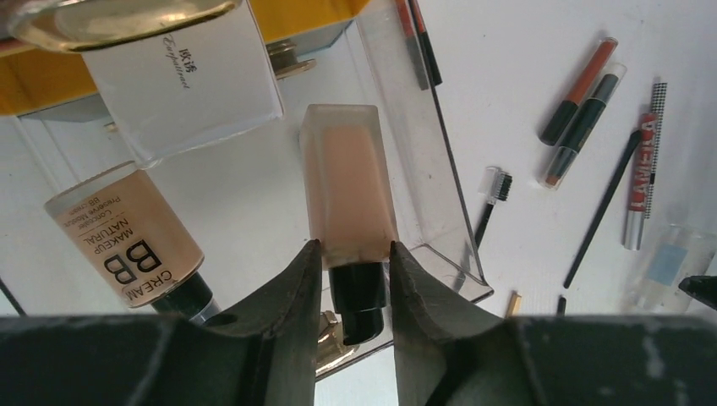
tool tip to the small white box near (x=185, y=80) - 87 mm
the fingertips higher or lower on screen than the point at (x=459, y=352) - higher
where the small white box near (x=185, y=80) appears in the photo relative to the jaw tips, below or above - above
